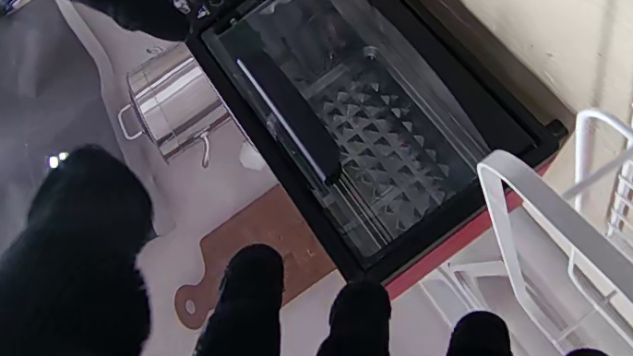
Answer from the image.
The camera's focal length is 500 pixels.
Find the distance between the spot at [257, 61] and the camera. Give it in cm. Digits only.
42.5
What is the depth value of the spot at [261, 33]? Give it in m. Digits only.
0.431
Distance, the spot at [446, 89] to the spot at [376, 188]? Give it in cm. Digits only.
9.2
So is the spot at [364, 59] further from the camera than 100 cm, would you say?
No.
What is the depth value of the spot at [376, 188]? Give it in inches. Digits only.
14.5
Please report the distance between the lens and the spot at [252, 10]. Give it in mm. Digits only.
438
